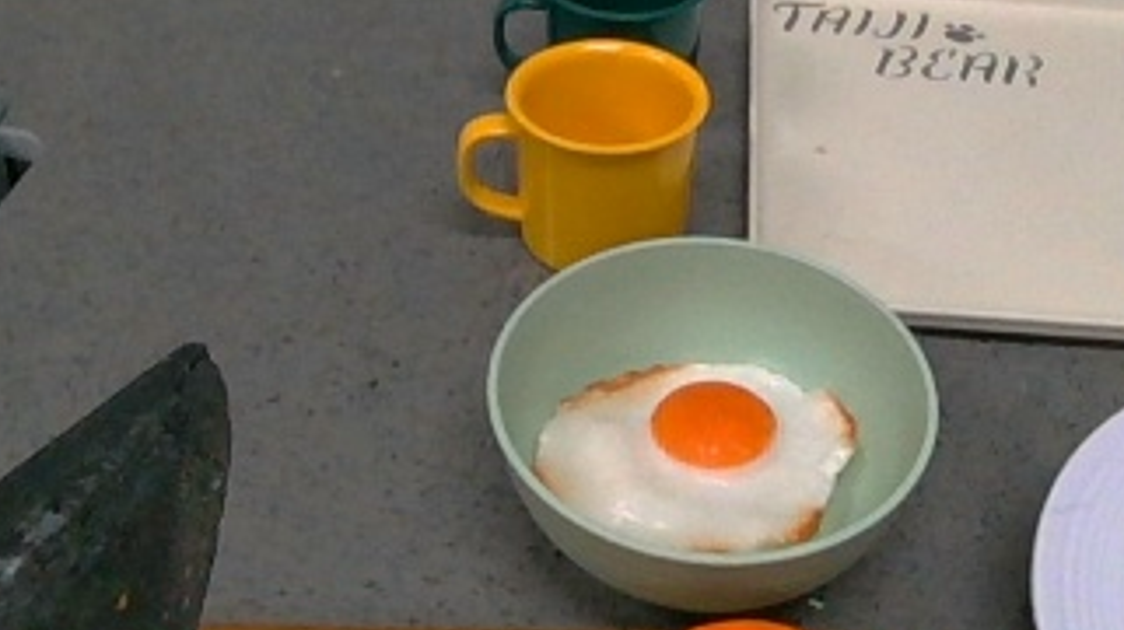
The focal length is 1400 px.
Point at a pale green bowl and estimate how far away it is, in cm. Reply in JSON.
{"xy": [667, 299], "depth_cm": 47.4}
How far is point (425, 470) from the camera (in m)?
0.457
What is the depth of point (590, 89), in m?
0.556
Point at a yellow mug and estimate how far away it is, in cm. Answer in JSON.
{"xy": [597, 120], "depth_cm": 55.8}
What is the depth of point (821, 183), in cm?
60.3
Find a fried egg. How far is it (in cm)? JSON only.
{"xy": [709, 456], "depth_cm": 43.4}
